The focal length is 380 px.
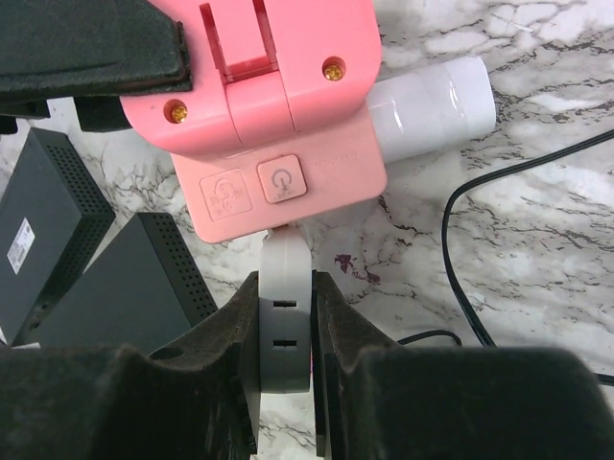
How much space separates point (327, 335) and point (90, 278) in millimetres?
224

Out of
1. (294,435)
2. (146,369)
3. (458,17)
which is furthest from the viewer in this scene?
(294,435)

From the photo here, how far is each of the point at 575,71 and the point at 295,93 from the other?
0.118 meters

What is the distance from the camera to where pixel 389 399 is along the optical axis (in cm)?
3.6

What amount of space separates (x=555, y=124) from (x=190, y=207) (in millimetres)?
137

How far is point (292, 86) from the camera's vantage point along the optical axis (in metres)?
0.087

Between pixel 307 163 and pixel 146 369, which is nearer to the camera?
pixel 146 369

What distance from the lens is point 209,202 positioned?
106 millimetres

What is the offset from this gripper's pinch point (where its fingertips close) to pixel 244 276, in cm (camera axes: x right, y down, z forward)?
(-3.2, 0.6, 7.0)

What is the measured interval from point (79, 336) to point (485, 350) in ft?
0.981

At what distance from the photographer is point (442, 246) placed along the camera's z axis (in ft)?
0.536

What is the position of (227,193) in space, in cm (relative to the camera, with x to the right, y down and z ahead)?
(-2.3, -1.1, 10.5)

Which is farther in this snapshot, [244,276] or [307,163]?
[244,276]

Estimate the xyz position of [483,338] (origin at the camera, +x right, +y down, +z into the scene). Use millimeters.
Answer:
(54, 33, 116)

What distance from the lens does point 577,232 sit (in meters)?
0.140

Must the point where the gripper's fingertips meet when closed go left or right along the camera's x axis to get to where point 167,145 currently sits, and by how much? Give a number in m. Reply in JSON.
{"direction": "left", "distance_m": 0.029}

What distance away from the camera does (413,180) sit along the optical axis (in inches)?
6.69

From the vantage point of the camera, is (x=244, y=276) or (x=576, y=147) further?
(x=244, y=276)

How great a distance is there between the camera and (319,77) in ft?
0.284

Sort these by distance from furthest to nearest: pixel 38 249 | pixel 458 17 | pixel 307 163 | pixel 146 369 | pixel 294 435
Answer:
1. pixel 38 249
2. pixel 294 435
3. pixel 458 17
4. pixel 307 163
5. pixel 146 369

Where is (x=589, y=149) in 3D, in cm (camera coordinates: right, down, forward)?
(10.3, -3.1, 13.7)

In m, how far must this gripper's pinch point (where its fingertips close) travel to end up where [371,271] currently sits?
0.047

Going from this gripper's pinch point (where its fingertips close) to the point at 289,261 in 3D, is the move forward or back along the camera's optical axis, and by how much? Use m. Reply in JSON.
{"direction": "back", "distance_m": 0.033}

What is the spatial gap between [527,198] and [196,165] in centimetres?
12.5

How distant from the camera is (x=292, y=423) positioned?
0.205 meters

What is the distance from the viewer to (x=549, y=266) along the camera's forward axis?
0.144 meters

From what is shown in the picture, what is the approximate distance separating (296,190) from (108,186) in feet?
0.766
